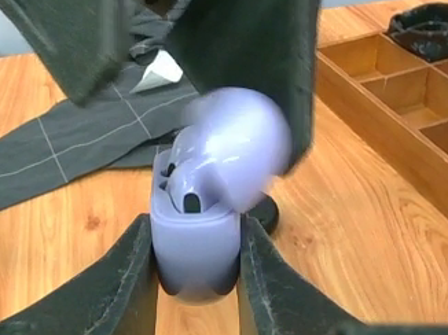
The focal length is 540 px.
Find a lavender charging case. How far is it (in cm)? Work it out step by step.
Location: (194, 229)
Edges: (151, 227), (239, 227)
Size in the image = 239 - 151 = 88 px
Physical size ~ 1.9 cm
Distance from the camera = focal length * physical size / size in the image = 540 * 1.9 / 88 = 11.7 cm
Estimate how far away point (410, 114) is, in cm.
54.5
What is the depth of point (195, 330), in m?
0.361
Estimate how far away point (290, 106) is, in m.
0.142
